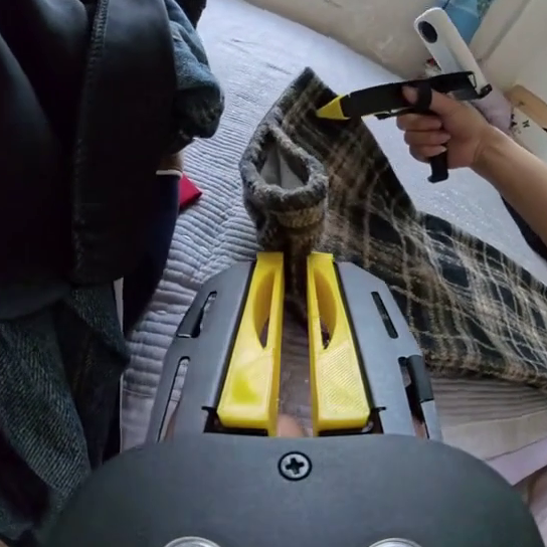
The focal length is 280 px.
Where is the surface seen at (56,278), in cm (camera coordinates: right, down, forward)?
(-8.4, 0.4, 9.3)

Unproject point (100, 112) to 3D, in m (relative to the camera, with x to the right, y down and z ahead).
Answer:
(-0.075, -0.064, 0.094)

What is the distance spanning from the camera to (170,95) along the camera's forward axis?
123mm

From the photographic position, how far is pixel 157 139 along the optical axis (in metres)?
0.128

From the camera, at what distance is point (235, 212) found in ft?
0.996

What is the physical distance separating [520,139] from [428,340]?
2.168m

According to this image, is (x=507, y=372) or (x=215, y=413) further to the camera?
(x=507, y=372)

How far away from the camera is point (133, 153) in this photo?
0.116 meters

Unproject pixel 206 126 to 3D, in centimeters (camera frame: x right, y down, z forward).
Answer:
(-4.6, -9.6, 17.0)

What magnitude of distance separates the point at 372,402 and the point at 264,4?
2.373 metres

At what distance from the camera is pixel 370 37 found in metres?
1.558

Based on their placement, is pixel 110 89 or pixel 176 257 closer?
pixel 110 89

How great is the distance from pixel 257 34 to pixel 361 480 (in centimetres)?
127.6

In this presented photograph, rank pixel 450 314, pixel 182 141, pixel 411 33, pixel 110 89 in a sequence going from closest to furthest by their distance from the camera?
1. pixel 110 89
2. pixel 182 141
3. pixel 450 314
4. pixel 411 33

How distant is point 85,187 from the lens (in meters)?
0.098

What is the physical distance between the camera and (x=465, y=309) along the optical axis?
318mm

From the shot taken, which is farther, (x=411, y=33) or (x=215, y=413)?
(x=411, y=33)

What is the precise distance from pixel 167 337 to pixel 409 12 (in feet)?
8.124

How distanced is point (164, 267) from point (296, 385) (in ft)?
0.470

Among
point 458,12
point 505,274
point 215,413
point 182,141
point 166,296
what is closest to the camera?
point 215,413

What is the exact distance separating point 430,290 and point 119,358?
1.059 ft

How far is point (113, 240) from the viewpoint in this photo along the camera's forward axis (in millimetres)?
116

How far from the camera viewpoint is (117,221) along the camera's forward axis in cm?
11.7
